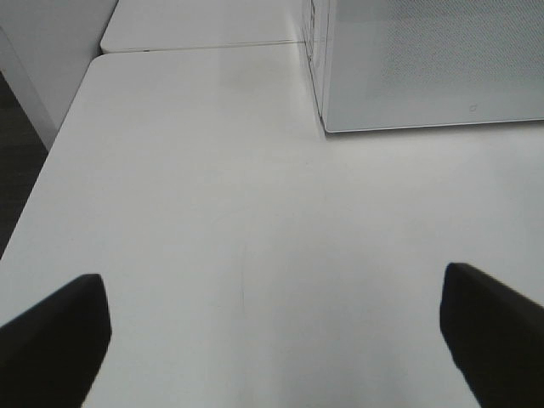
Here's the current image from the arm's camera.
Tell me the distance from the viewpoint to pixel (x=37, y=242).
451 mm, roughly.
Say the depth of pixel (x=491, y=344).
It's roughly 97 mm from the lens.
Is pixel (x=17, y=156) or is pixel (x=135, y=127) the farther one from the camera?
The more distant is pixel (x=17, y=156).
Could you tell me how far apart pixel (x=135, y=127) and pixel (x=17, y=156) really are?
roughly 1280 mm
